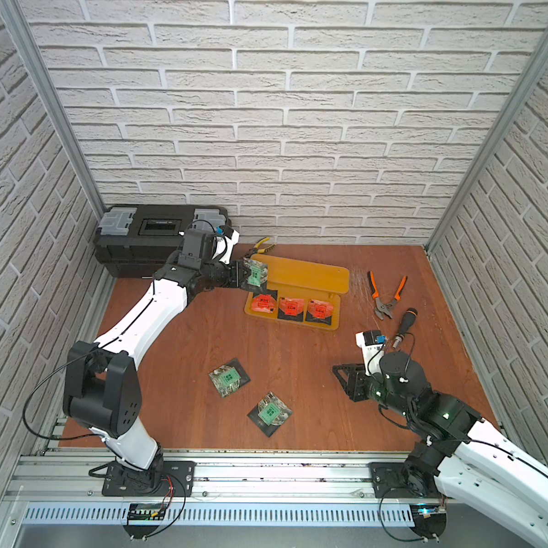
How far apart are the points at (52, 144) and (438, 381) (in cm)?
124.1
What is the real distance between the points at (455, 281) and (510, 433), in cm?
47.4
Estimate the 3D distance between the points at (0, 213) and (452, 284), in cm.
131.2
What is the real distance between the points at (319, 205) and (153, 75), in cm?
62.3
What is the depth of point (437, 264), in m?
1.242
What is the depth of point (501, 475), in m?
0.496
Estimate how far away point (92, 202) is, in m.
1.083
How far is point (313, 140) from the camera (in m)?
0.956
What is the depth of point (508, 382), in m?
0.891
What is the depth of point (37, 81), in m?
0.807
